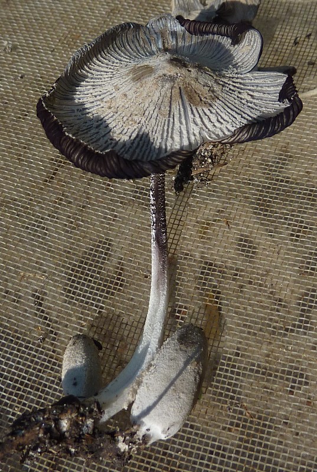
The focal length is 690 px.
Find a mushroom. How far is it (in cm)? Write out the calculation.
Pixel: (161, 126)
Edges: (105, 418), (188, 20)
Span in the image = √((188 - 105)² + (418 - 20)²) = 407 px
Real span ≈ 9.5 cm
Depth = focal length · real span / span in the image = 690 · 9.5 / 407 = 16.1 cm
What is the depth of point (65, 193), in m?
0.216
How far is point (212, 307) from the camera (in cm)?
19.4
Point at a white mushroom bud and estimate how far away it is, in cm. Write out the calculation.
Pixel: (170, 384)
Edges: (147, 441), (196, 327)
Span in the image = √((196 - 147)² + (441 - 327)²) = 124 px
Real span ≈ 3.0 cm
Depth = focal length · real span / span in the image = 690 · 3.0 / 124 = 16.7 cm
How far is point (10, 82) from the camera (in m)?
0.236
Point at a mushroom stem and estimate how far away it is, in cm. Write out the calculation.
Pixel: (154, 311)
Edges: (107, 419), (163, 175)
Span in the image = √((163 - 107)² + (419 - 175)²) = 250 px
Real span ≈ 6.5 cm
Depth = focal length · real span / span in the image = 690 · 6.5 / 250 = 17.9 cm
